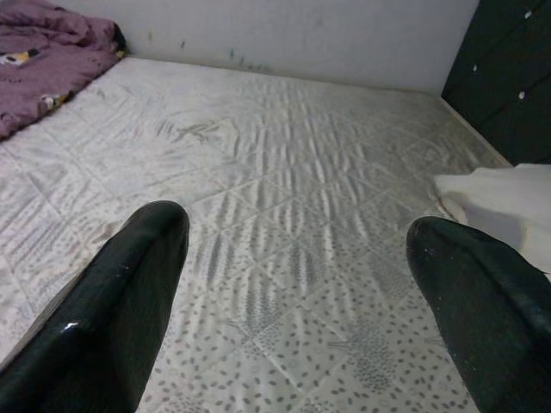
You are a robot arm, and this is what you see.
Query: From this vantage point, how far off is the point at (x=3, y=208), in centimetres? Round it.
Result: The camera is separated from the point at (x=3, y=208) by 61cm.
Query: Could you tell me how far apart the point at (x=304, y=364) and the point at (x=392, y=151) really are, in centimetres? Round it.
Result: The point at (x=304, y=364) and the point at (x=392, y=151) are 70cm apart.
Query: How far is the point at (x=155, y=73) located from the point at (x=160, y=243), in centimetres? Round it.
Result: The actual distance between the point at (x=155, y=73) and the point at (x=160, y=243) is close to 128cm.
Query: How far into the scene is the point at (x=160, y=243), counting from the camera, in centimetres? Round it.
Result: Relative to the camera, the point at (x=160, y=243) sits at a depth of 8cm.
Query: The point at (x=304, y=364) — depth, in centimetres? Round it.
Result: From the lens, the point at (x=304, y=364) is about 46cm away.
